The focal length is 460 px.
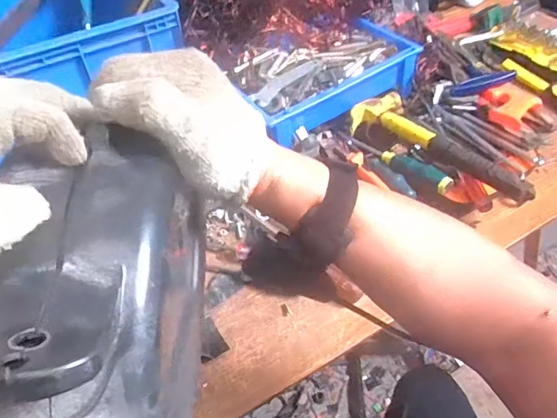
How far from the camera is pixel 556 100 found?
0.781m

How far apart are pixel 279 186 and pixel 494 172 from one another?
40.3 centimetres

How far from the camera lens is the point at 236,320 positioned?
0.545 m

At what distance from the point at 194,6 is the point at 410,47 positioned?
344mm

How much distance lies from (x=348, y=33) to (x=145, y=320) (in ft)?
2.333

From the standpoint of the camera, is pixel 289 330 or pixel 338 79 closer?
pixel 289 330

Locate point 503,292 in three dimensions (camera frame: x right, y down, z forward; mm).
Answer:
(149, 55, 293)

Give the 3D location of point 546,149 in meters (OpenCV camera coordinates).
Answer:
(0.425, -0.094, 0.711)

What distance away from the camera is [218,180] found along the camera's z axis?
283 mm

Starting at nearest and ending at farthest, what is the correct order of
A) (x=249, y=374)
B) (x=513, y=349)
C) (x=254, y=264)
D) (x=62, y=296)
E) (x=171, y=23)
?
(x=62, y=296), (x=513, y=349), (x=254, y=264), (x=249, y=374), (x=171, y=23)

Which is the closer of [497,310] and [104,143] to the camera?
[104,143]

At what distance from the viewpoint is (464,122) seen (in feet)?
2.452

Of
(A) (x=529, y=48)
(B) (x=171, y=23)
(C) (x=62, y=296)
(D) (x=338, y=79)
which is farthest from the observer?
(A) (x=529, y=48)

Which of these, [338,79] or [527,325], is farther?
[338,79]

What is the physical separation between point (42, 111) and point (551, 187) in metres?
0.689

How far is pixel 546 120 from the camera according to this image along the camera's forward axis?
29.02 inches

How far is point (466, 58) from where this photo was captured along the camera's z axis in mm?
836

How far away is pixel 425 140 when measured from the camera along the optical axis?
0.661 m

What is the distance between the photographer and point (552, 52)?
86.8 centimetres

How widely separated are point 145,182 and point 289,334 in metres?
0.325

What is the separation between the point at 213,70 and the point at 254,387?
0.345 meters

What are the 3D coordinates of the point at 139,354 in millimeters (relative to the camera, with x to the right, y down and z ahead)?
(-65, 68, 217)

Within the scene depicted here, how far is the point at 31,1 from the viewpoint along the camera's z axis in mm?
820
